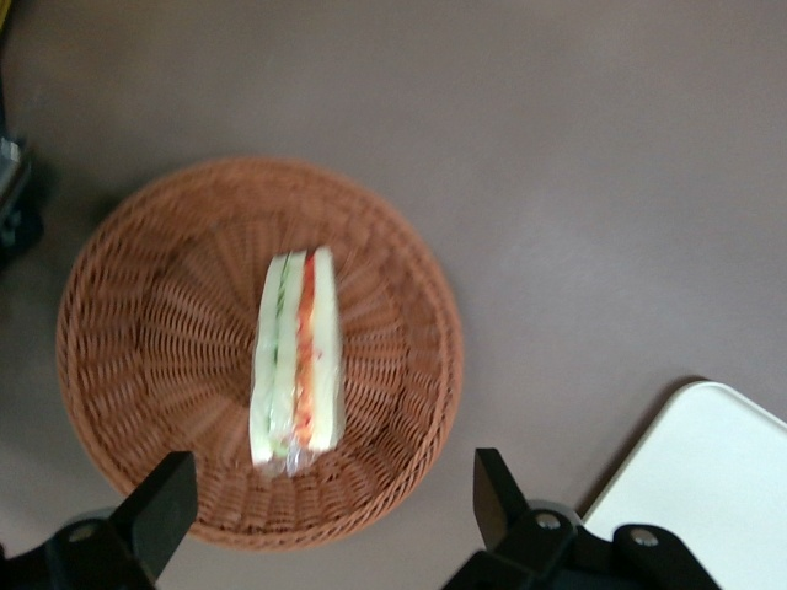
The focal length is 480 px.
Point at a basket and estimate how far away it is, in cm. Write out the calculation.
Position in the image: (148, 332)
Edges: (57, 354), (461, 354)
Apparent size = 461 - 57 = 404 px
True size ≈ 29.0 cm
Distance from the camera = focal length * true size / apparent size = 480 * 29.0 / 404 = 34.5 cm
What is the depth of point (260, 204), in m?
0.35
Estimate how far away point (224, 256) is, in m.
0.37
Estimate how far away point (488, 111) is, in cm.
37.3
